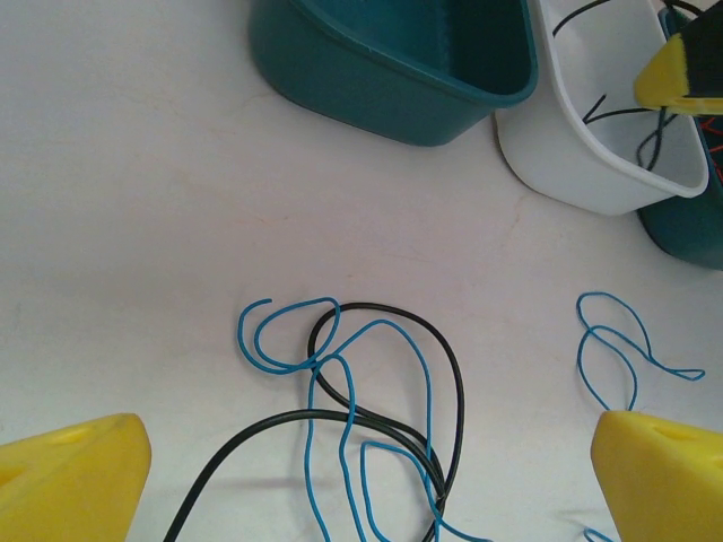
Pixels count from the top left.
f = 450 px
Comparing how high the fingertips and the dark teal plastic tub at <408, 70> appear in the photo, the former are lower.
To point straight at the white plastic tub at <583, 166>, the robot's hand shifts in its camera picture up.
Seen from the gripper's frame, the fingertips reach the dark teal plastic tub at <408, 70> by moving 1.8 centimetres right, 6.7 centimetres up and 15.1 centimetres forward.
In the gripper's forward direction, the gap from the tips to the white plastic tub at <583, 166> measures 20.8 centimetres.
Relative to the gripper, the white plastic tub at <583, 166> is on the right.
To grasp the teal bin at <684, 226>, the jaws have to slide right.
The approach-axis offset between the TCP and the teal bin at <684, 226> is 26.0 centimetres.
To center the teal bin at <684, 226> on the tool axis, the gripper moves 25.0 centimetres right and 4.7 centimetres down.
